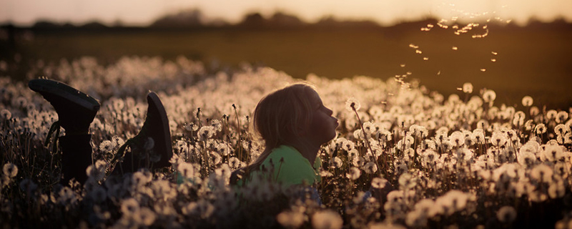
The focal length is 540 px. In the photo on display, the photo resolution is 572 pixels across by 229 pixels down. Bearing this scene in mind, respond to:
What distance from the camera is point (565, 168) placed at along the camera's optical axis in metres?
3.45

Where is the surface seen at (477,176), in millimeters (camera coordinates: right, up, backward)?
(1372, -442, -3879)

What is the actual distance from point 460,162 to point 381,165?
1132mm

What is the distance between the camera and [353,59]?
40469 millimetres

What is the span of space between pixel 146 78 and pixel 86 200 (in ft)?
43.1

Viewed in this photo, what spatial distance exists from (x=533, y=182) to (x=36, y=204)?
3261 millimetres

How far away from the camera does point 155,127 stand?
14.0 feet

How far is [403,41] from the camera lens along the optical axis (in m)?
35.4

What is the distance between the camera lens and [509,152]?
4.11 meters

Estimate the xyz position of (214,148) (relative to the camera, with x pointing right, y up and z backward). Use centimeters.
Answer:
(-62, -29, -471)

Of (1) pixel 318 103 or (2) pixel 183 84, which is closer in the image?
(1) pixel 318 103

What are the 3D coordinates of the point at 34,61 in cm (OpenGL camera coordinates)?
(-1122, 235, -2423)

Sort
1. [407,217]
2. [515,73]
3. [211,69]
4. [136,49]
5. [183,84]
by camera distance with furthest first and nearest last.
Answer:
[136,49] > [515,73] > [211,69] > [183,84] > [407,217]

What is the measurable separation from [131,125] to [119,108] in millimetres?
892

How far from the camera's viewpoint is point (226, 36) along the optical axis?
64375 mm

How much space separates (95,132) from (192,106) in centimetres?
258

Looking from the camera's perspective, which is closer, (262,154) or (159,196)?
(159,196)

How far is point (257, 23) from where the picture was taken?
70188 millimetres

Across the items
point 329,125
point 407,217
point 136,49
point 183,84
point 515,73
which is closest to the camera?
point 407,217

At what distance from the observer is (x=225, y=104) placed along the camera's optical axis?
8.93m

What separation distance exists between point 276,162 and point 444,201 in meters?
1.46

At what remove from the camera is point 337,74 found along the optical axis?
2622 centimetres

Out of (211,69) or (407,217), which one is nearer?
(407,217)
